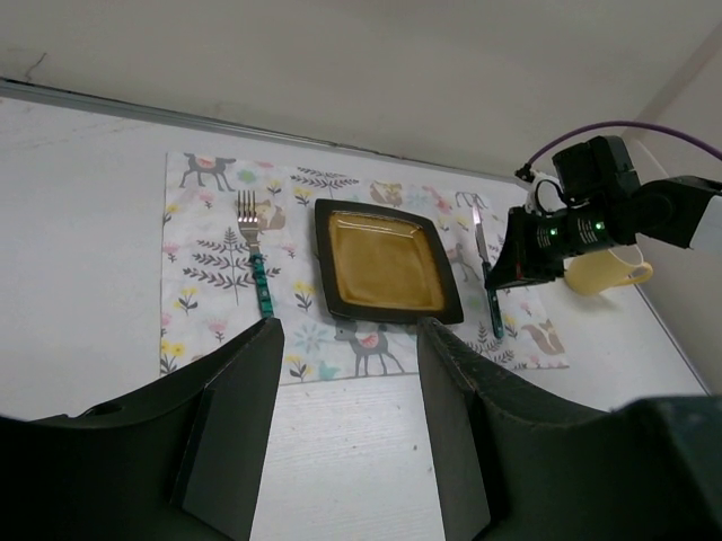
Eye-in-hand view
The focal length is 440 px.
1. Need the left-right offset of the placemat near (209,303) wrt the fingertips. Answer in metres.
0.166 metres left.
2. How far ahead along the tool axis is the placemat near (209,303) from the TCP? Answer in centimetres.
20.5 centimetres.
